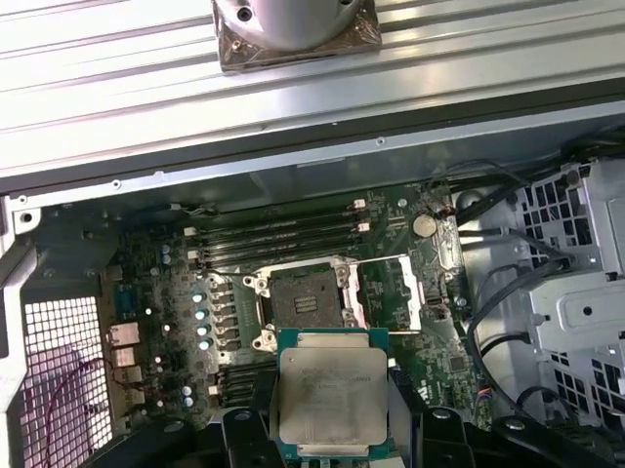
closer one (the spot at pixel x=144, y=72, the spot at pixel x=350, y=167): The spot at pixel x=350, y=167.
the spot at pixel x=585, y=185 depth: 263 mm.
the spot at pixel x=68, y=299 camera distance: 274 mm.
